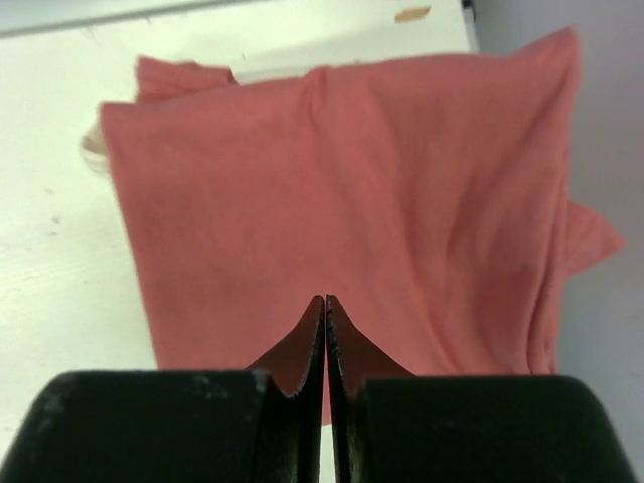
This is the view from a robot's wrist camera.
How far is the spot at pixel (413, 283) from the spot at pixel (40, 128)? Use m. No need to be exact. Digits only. 0.26
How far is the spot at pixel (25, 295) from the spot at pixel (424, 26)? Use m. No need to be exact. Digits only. 0.35
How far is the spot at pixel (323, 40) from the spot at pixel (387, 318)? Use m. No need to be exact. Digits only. 0.21
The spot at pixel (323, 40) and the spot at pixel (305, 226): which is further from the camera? spot at pixel (323, 40)
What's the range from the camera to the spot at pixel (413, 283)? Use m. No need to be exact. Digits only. 0.24
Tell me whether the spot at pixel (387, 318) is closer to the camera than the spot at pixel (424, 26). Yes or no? yes
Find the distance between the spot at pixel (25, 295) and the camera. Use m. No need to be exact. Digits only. 0.26
